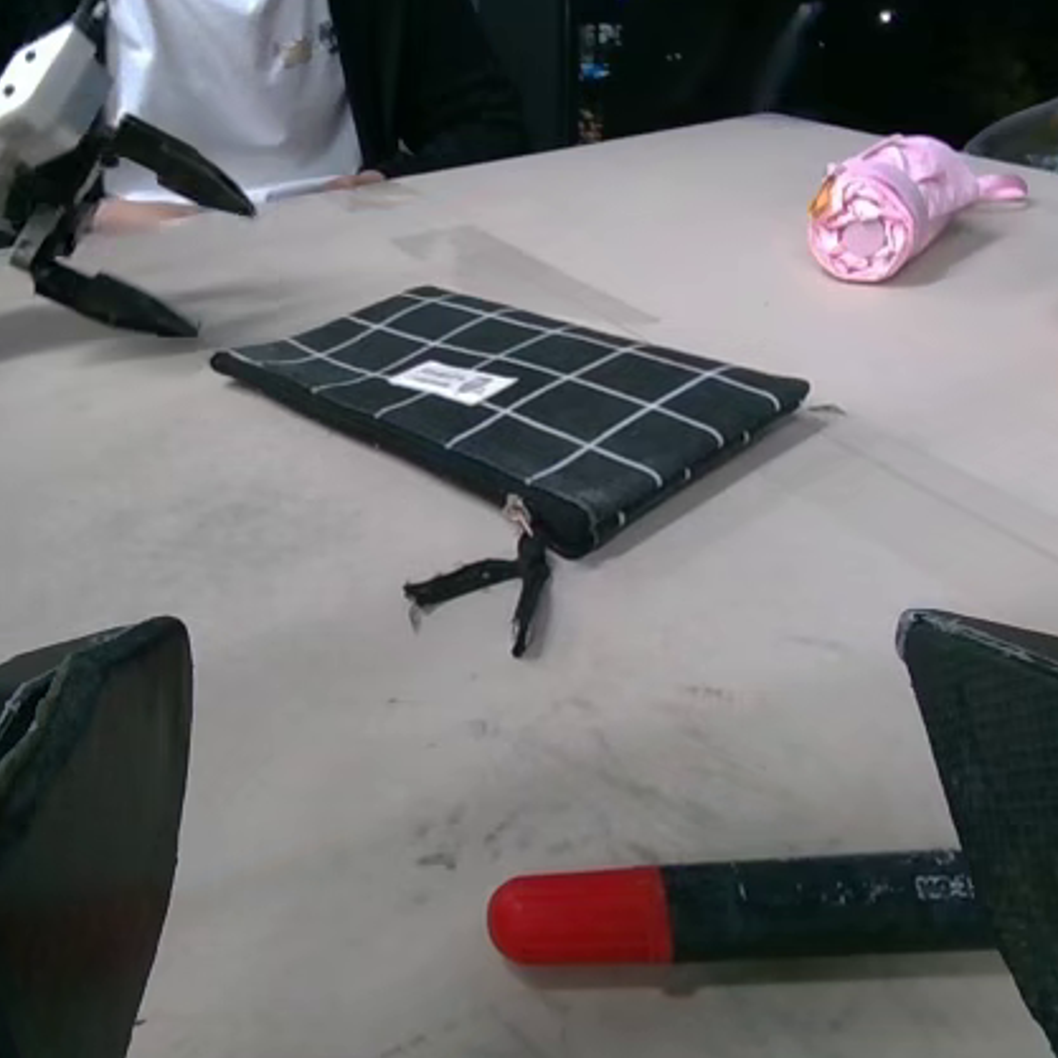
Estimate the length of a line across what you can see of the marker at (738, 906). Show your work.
Real size ≈ 1.7 cm
Opposite edges: (737, 862), (741, 956)
Size in the image = √((741 - 737)² + (956 - 862)²) = 94 px
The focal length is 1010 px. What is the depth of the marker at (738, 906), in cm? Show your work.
Distance from the camera = focal length · real size / size in the image = 1010 · 1.7 / 94 = 18.3 cm
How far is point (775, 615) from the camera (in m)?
0.281
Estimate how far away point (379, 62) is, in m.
0.962
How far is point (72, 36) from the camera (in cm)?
41.7
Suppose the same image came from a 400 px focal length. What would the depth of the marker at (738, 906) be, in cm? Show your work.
Distance from the camera = focal length · real size / size in the image = 400 · 1.7 / 94 = 7.2 cm
